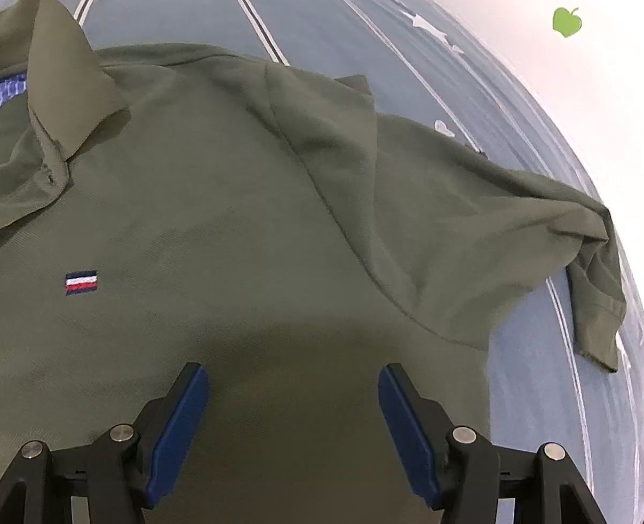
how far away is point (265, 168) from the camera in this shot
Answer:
17.0 cm.
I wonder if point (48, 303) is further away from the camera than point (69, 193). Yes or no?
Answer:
no
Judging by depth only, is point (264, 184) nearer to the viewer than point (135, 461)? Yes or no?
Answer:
no
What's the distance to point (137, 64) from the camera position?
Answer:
Depth: 17.0 cm.
